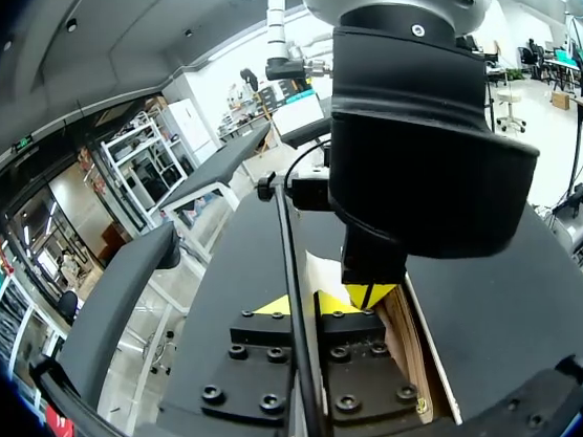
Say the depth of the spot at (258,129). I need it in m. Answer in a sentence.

Relative to the camera, the spot at (258,129) sits at a depth of 2.23 m.

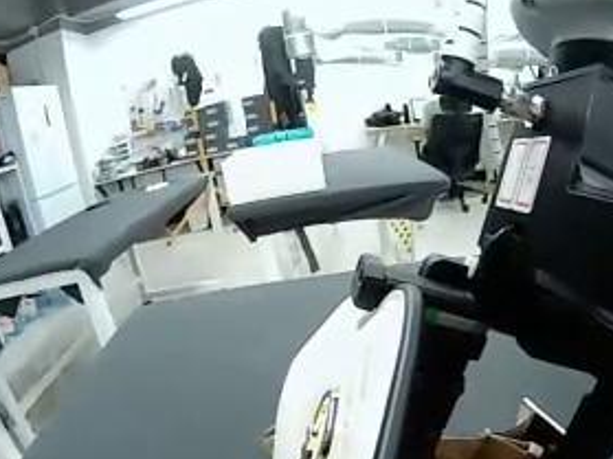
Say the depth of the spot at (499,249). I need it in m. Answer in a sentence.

Relative to the camera, the spot at (499,249) sits at a depth of 0.14 m.

